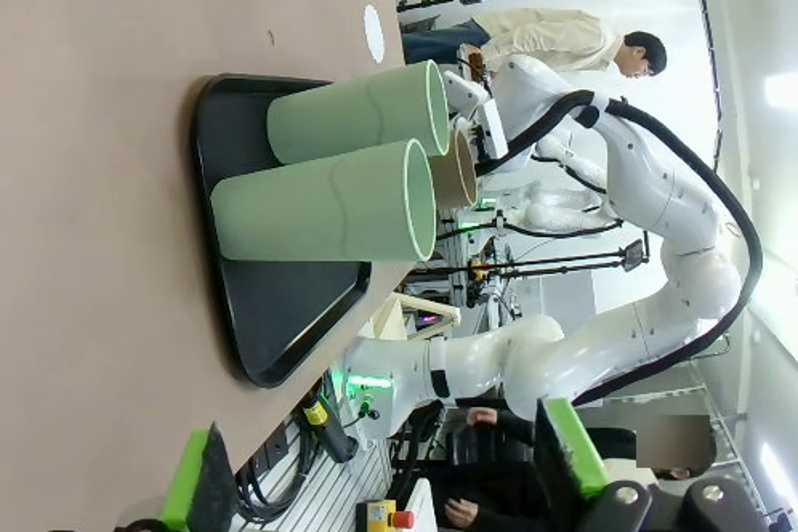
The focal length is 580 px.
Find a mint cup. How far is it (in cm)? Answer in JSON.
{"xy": [396, 104], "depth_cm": 46.0}
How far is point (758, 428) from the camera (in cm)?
341.9
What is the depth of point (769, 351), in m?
3.366
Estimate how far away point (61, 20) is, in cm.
28.0
